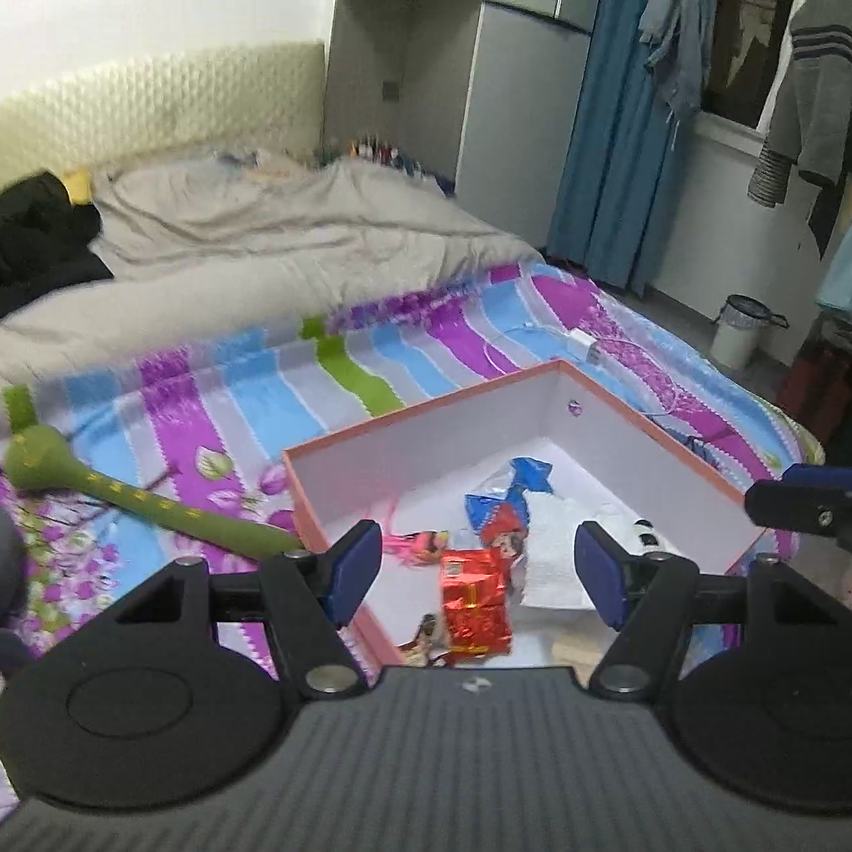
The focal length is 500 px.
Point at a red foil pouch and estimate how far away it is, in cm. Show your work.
Location: (471, 575)
Opposite edges: (443, 606), (504, 598)
Size in pixels = √((504 - 443)² + (606 - 598)²) = 62 px
Real size ≈ 5.3 cm
Distance from the camera = focal length × real size / size in pixels = 500 × 5.3 / 62 = 42.7 cm
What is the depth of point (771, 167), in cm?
131.9
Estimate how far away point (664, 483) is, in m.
0.498
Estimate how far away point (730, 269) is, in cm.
208.9
